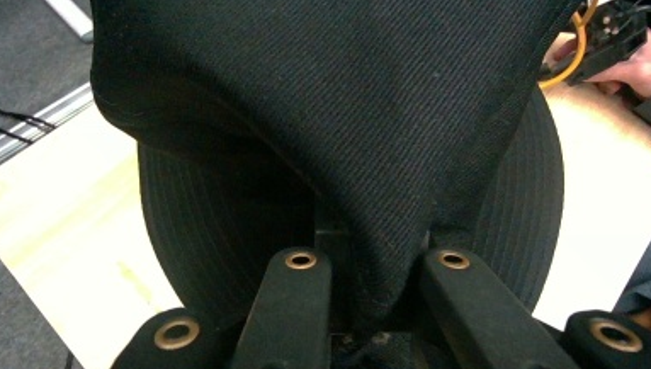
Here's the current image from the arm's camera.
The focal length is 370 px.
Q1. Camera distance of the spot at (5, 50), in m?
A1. Approximately 1.300 m.

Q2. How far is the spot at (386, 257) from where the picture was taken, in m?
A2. Approximately 0.073 m.

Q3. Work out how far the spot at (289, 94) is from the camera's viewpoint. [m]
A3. Approximately 0.072 m.

